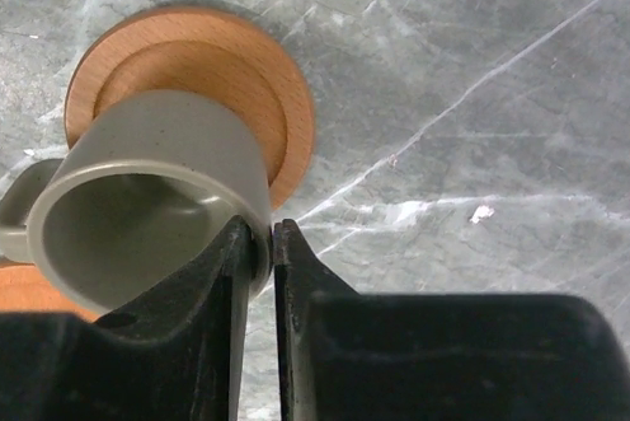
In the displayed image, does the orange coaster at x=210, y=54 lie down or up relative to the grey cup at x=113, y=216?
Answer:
up
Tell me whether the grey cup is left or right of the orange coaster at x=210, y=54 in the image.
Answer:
left
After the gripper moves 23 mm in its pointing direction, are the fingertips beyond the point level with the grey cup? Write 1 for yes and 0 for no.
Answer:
1
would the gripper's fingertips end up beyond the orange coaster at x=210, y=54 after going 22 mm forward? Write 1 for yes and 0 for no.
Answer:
0
